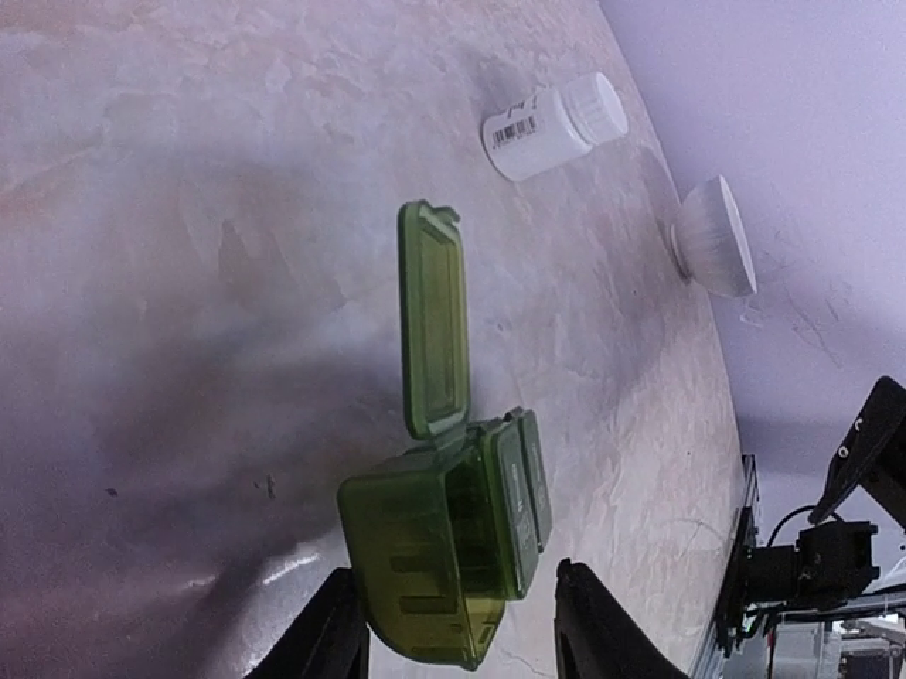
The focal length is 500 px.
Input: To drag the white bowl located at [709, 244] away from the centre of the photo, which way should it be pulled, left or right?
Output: right
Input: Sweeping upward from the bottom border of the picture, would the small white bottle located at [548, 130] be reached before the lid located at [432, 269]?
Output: no
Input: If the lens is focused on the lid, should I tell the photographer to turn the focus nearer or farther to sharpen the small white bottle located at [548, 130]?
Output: farther
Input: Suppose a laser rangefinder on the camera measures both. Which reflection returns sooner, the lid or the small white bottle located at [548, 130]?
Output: the lid
